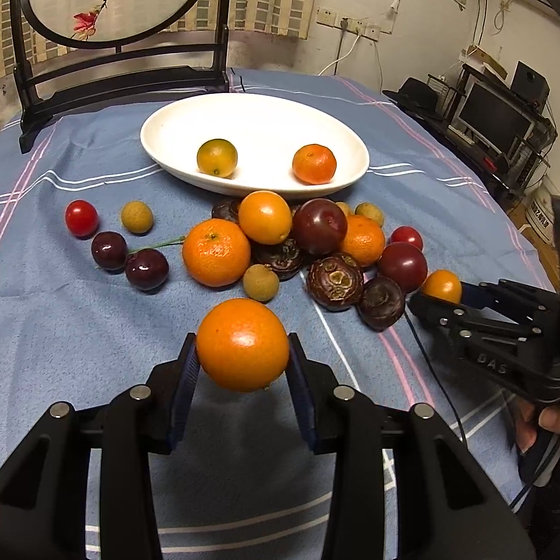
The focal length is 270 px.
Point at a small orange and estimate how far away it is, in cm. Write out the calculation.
Location: (264, 213)
Endpoints: (238, 217), (292, 217)
Span in pixels = 292 - 238 = 54 px
Physical span: about 3.4 cm
Depth = focal length * physical span / span in pixels = 270 * 3.4 / 54 = 17.0 cm
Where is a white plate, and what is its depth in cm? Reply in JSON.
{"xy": [267, 129], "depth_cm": 32.6}
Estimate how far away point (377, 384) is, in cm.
14.8
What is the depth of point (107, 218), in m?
0.217
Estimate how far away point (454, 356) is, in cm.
16.0
